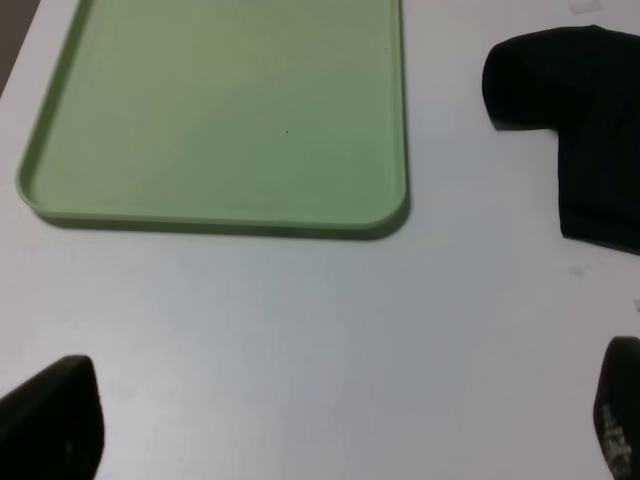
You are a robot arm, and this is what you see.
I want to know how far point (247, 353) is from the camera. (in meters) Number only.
0.369
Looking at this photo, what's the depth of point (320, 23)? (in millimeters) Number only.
519
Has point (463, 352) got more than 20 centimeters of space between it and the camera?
yep
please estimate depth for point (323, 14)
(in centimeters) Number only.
52.4
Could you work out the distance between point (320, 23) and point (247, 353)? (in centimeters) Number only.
29.6
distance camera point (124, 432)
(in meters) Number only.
0.344
